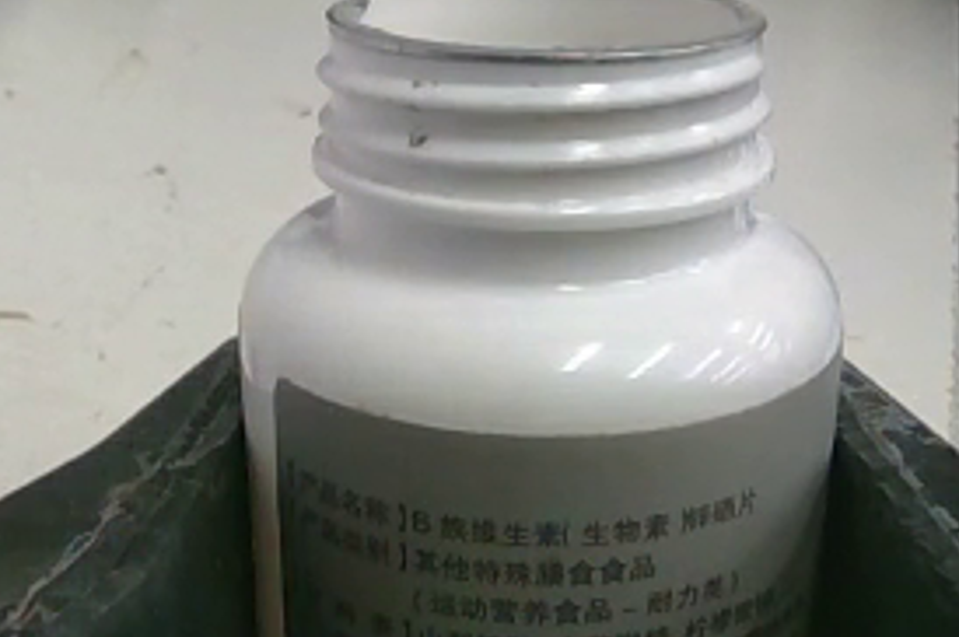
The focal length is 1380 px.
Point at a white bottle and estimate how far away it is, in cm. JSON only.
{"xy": [544, 365], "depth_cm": 9.3}
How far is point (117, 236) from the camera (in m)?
0.341
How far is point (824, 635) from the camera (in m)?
0.119
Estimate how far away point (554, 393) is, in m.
0.093
